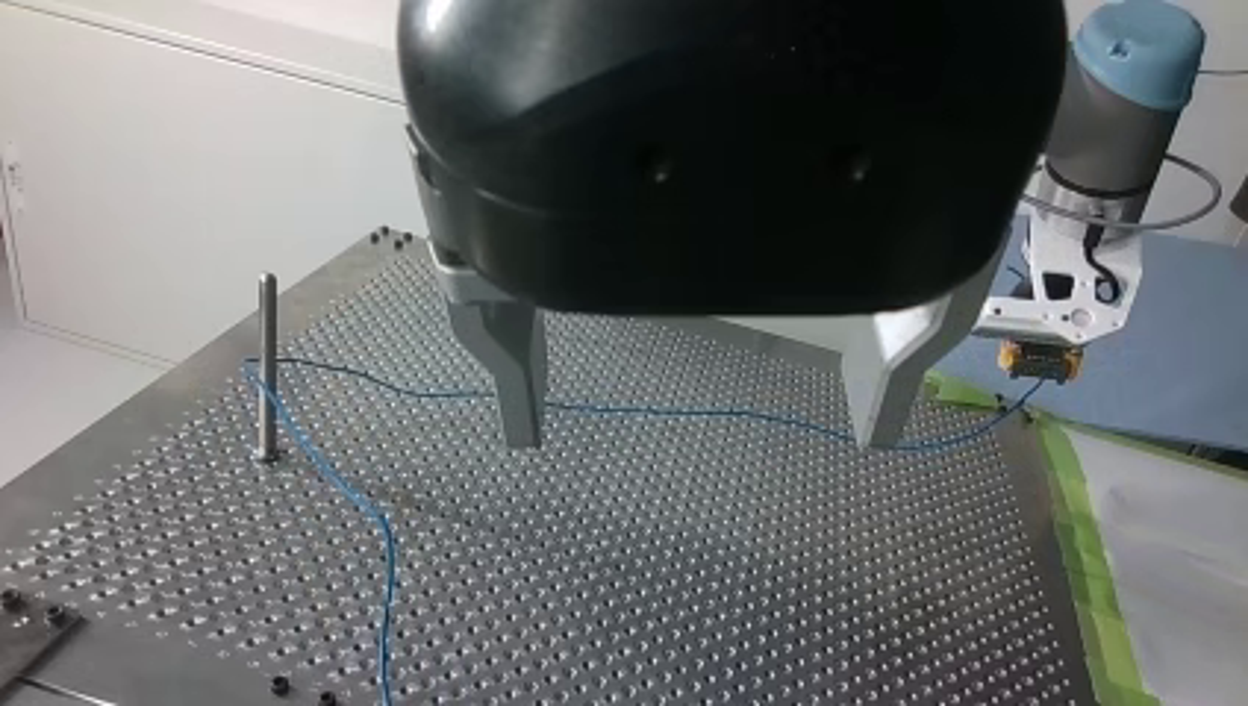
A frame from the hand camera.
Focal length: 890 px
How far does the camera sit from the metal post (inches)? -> Around 27.1 in.
